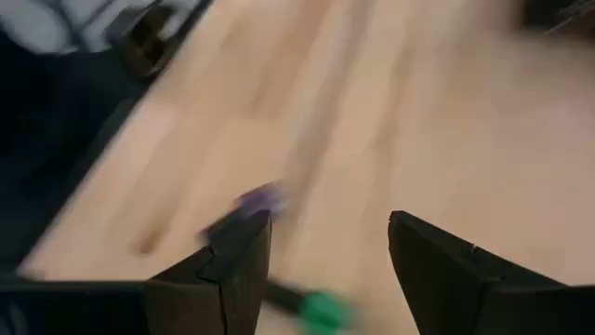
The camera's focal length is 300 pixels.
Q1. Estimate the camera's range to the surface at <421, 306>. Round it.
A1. Its depth is about 3 inches.

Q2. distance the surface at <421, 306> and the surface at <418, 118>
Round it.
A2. It comes to 7 inches.

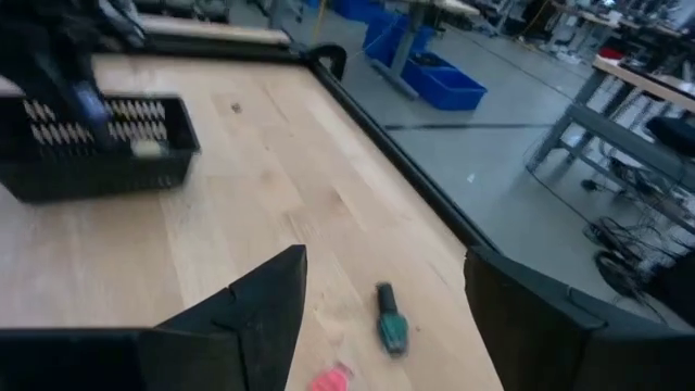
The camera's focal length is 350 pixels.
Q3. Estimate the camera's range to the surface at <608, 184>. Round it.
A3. Its depth is about 108 inches.

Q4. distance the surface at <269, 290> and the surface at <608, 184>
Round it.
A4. It comes to 133 inches.

